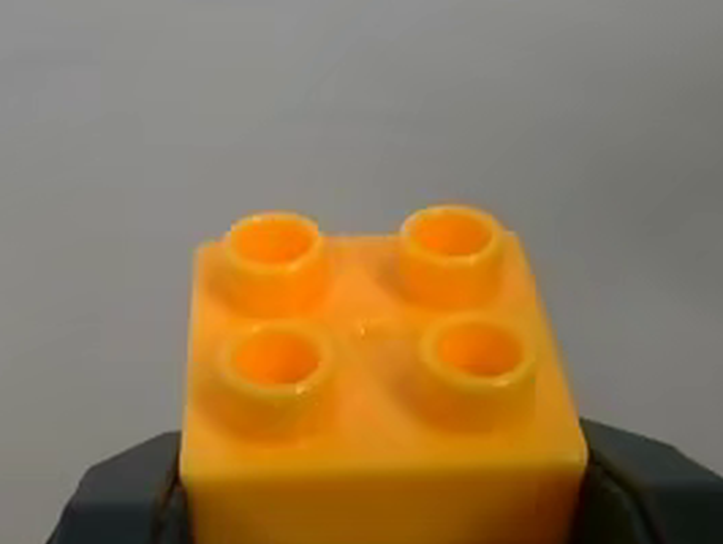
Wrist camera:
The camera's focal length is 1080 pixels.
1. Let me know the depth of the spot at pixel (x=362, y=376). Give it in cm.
8.9
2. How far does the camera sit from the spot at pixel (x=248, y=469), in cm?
8.1
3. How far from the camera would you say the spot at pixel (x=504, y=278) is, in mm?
98
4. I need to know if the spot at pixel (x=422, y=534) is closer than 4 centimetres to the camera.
no
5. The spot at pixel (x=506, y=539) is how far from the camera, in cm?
8.6
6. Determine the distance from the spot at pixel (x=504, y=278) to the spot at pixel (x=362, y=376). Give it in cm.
1.8
